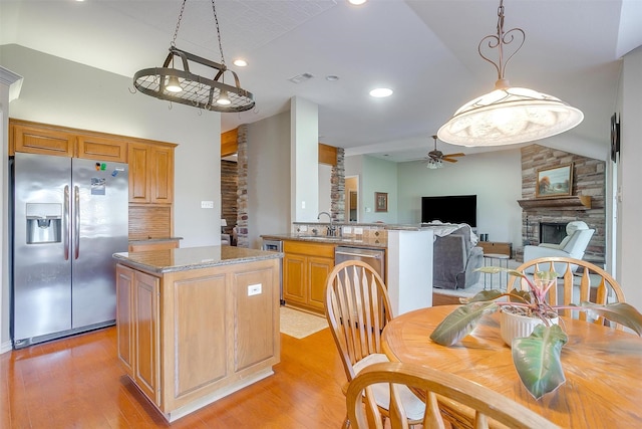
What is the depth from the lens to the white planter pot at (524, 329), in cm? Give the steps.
Edge pixels: (500, 315), (558, 324)
True span parallel to the image plane ≈ 19.7 cm
Span in the image = √((558 − 500)² + (324 − 315)²) = 59 px
Focal length ≈ 320 px
Distance from the camera = focal length × true span ÷ span in the image = 320 × 19.7 ÷ 59 = 106.8 cm
